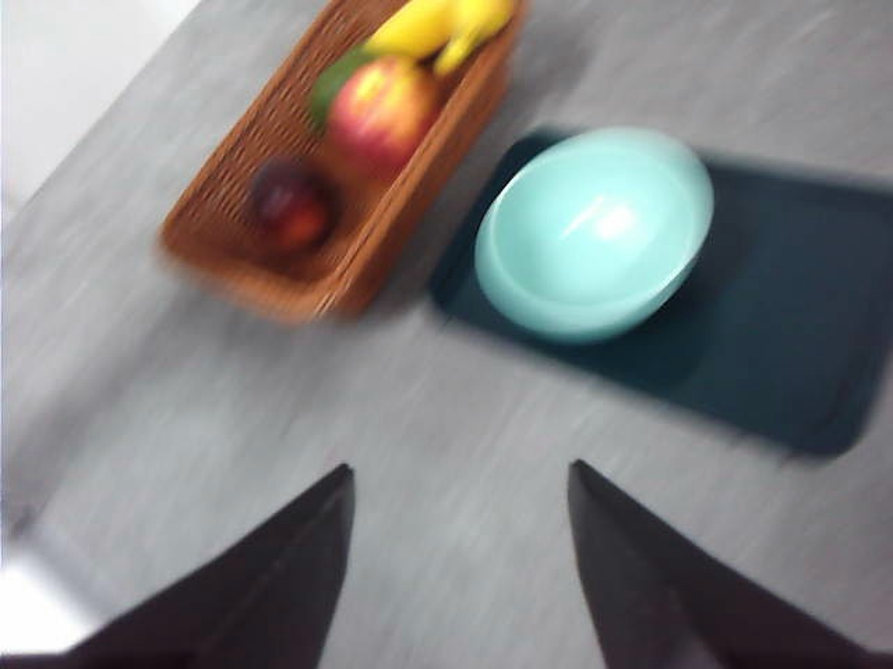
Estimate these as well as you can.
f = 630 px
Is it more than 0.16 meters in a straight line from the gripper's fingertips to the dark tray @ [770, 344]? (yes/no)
Yes.

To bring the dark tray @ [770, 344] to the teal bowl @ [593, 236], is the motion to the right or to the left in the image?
Left.

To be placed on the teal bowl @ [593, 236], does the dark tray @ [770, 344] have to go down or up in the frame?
Up.

